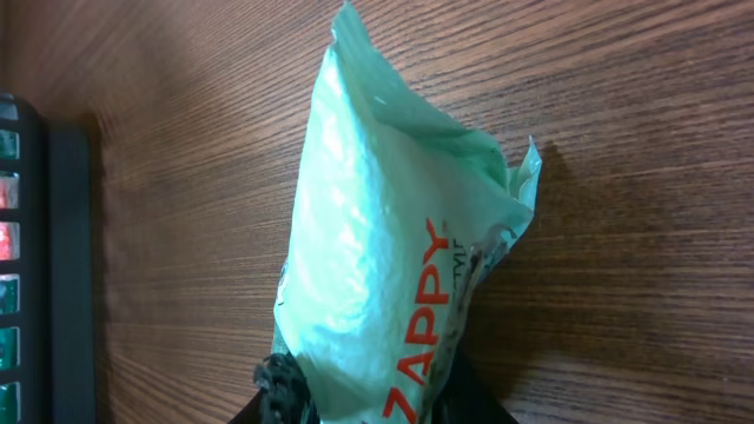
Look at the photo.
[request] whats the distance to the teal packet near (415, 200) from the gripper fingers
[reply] 4.5 centimeters
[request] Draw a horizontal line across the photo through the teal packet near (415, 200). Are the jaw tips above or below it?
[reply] below
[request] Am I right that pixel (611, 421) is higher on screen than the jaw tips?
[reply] no
